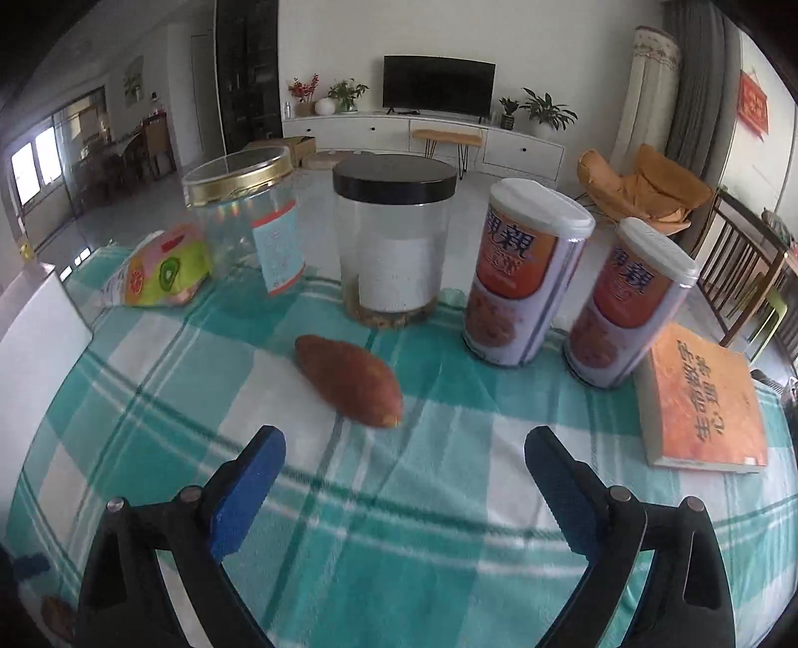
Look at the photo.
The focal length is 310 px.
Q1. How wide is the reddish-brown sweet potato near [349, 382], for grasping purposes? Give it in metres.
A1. 0.040

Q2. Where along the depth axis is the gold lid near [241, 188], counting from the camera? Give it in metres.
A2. 0.167

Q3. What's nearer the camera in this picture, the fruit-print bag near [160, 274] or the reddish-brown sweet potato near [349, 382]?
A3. reddish-brown sweet potato

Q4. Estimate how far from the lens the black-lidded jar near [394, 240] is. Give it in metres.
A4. 0.176

